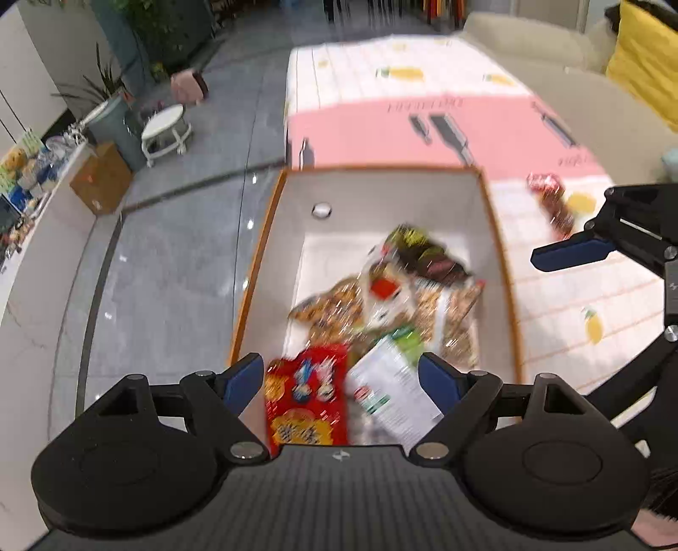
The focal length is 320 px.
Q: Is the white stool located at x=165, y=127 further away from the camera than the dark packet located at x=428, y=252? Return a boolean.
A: true
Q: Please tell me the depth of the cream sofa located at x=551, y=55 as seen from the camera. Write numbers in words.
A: six hundred ninety-six millimetres
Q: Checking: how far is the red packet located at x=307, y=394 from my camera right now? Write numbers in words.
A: two hundred fifty-seven millimetres
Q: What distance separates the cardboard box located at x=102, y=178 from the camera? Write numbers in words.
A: one thousand eighty-eight millimetres
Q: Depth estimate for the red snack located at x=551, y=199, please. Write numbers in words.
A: three hundred eighty-eight millimetres
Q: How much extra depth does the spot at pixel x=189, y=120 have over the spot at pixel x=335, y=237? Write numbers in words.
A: one thousand ninety-four millimetres
